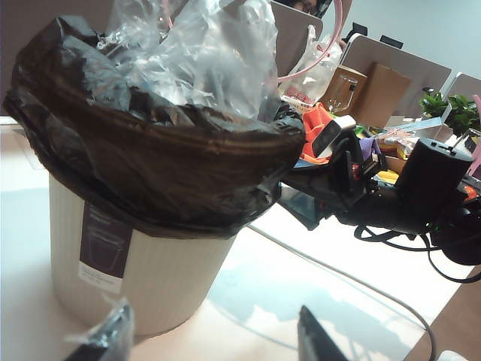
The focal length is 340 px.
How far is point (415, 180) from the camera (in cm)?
37.9
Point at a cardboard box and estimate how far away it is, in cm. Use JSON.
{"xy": [385, 88], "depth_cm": 133.9}
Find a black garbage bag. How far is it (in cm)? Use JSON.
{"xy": [188, 171], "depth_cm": 23.3}
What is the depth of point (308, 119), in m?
0.987
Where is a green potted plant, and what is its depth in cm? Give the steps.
Location: (463, 118)
Edges: (445, 122), (463, 95)
Size in the image = √((463 - 445)² + (122 - 95)²) = 32 px
True size ≈ 14.4 cm
Depth = focal length × true size / size in the image = 340 × 14.4 / 32 = 153.0 cm
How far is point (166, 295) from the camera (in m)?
0.338
